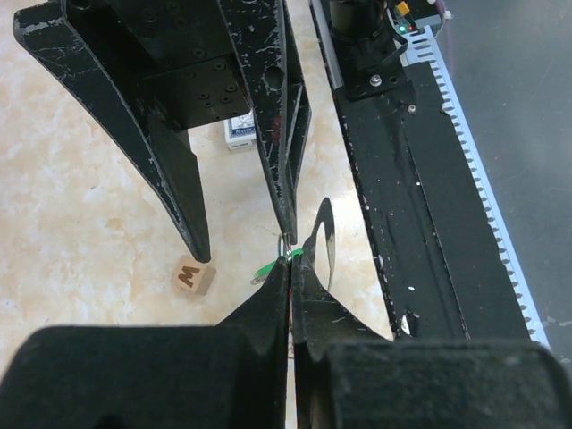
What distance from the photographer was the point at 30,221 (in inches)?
18.31

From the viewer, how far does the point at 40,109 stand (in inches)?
20.23

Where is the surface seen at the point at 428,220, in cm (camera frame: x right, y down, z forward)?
(14.5, 0.6, 39.0)

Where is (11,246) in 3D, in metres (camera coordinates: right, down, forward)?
(-0.326, 0.038, 0.459)

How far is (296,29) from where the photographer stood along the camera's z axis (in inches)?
19.24

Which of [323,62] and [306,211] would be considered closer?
[306,211]

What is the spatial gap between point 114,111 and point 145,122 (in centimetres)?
1.4

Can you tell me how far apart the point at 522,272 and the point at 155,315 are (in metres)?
0.369

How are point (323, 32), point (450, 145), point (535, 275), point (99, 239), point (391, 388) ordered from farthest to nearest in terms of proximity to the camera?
point (323, 32) > point (99, 239) > point (450, 145) > point (535, 275) > point (391, 388)

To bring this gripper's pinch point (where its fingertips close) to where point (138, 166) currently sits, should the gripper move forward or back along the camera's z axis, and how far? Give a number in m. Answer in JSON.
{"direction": "forward", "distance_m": 0.020}

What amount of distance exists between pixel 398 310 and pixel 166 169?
278 mm

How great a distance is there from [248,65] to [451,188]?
0.310m

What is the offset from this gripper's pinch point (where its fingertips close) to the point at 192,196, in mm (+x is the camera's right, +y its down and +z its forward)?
(-50, -29, 49)

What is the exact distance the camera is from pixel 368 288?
38.3 centimetres

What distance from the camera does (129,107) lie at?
15.4 cm

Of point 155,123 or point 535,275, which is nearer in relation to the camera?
point 155,123

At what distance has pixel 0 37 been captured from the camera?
56.5 cm

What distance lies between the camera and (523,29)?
1.432 ft

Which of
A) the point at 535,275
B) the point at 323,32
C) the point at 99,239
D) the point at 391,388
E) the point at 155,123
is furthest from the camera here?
the point at 323,32

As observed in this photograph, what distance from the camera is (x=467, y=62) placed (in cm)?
43.5

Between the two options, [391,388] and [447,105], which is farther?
[447,105]

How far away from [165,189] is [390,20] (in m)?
0.395

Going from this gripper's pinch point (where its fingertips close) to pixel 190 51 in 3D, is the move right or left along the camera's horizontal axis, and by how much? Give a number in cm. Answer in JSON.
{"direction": "left", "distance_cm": 4.3}

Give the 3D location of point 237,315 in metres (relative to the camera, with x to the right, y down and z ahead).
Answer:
(-0.011, 0.023, 0.090)

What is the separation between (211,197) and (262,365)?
403mm

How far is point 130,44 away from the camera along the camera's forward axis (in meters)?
0.163

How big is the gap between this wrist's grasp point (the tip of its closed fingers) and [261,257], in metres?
0.262
